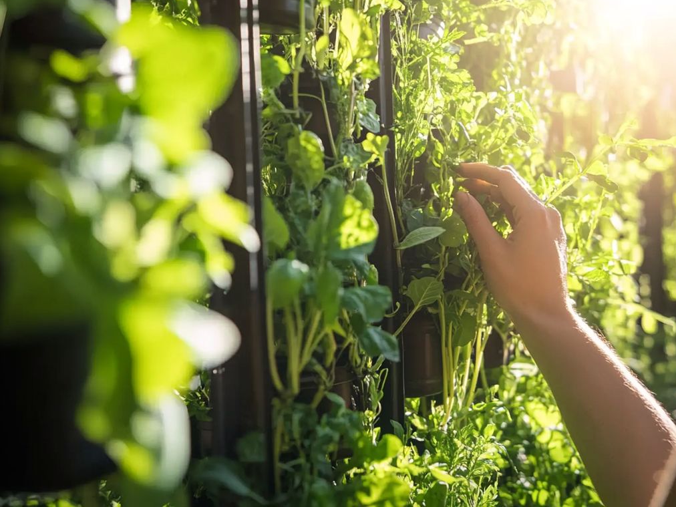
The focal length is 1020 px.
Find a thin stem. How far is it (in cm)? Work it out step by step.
Location: (327, 121)
Opposite edges: (321, 81), (336, 159)
Span in pixels = √((336 − 321)² + (159 − 81)²) = 79 px
Actual span ≈ 8.1 cm
Distance from the camera = focal length × actual span / span in pixels = 1020 × 8.1 / 79 = 104.6 cm
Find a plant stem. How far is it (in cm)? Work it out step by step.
Location: (272, 348)
Opposite edges: (266, 300), (278, 391)
Span in pixels = √((278 − 266)² + (391 − 300)²) = 92 px
Actual span ≈ 8.0 cm
Distance from the camera = focal length × actual span / span in pixels = 1020 × 8.0 / 92 = 88.7 cm
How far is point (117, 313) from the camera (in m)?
0.603
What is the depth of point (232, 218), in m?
0.674
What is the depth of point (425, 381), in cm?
130.9
